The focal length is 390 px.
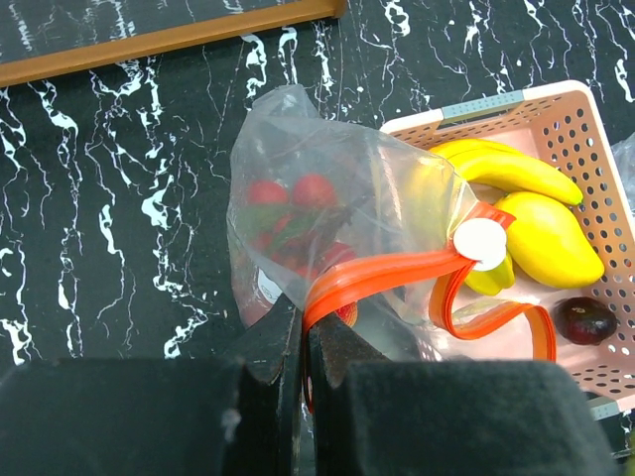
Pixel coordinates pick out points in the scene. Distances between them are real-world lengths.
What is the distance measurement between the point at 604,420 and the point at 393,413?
0.525m

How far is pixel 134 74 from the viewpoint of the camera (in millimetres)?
422

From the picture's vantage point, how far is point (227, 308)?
15.96 inches

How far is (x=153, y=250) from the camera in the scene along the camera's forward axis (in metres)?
0.407

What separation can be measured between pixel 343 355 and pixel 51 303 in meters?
0.423

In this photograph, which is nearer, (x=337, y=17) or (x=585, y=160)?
(x=585, y=160)

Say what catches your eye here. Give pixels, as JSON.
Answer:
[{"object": "zip-top bag", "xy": [327, 159]}]

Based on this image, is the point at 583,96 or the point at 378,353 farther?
the point at 583,96

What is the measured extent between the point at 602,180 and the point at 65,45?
0.569 m

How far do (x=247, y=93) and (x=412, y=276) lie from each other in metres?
0.367

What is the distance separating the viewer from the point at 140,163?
41.4cm

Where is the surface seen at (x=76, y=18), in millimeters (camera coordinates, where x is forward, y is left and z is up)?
(424, 258, 246)

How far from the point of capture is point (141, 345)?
39.8 centimetres

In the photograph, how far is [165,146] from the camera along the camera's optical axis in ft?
1.368

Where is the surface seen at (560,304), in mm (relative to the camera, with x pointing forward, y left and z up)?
(407, -264, -68)

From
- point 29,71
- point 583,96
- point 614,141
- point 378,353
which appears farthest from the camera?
point 614,141

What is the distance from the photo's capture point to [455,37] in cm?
44.3

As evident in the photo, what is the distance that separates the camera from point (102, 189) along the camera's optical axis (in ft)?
1.345
